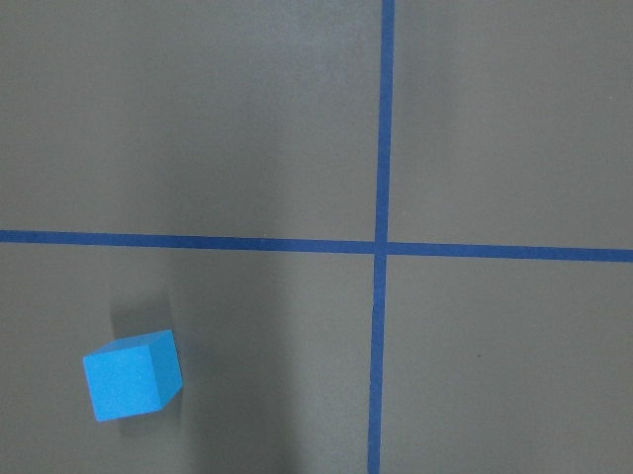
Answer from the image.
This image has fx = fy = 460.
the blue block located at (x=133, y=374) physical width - 6.7 centimetres
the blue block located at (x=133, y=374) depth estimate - 32.3 centimetres
